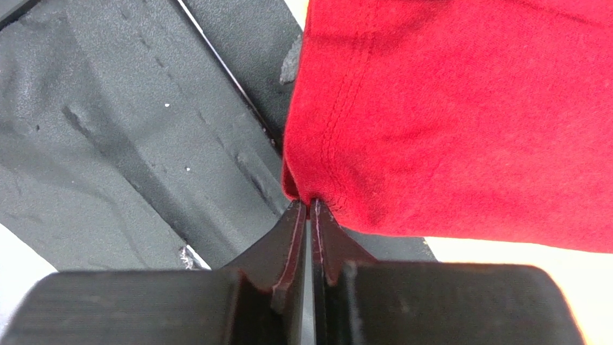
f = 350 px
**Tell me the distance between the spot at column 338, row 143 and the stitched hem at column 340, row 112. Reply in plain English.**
Looks like 1.4 cm.

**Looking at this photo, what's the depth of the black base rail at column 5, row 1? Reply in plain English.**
11.9 cm.

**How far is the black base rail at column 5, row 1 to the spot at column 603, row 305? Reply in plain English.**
Straight line: 35.3 cm.

